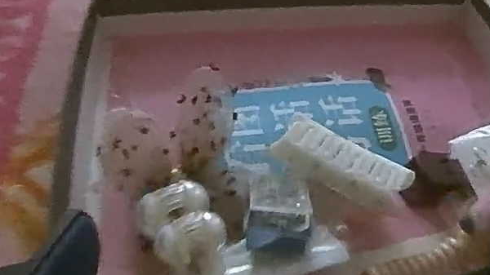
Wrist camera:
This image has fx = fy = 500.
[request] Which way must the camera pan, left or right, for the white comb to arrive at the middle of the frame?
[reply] Right.
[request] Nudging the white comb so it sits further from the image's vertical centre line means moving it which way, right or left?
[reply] Right.
